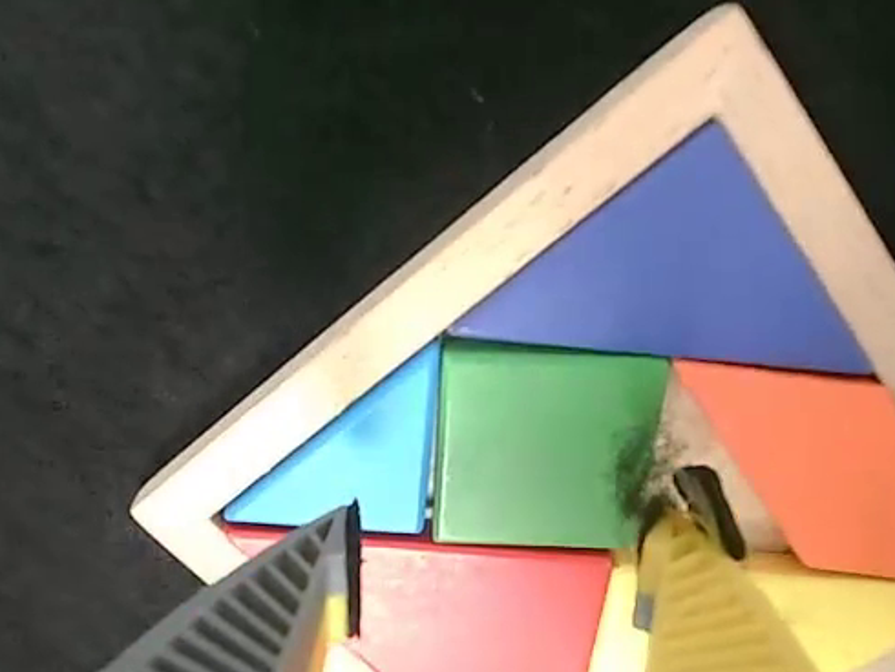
1. An arrow drawn on the photo from the green square to the blue triangle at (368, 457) points which way horizontally, right or left?
left
2. Which side of the green square, left or right in the camera view, faces away from the blue triangle?
right
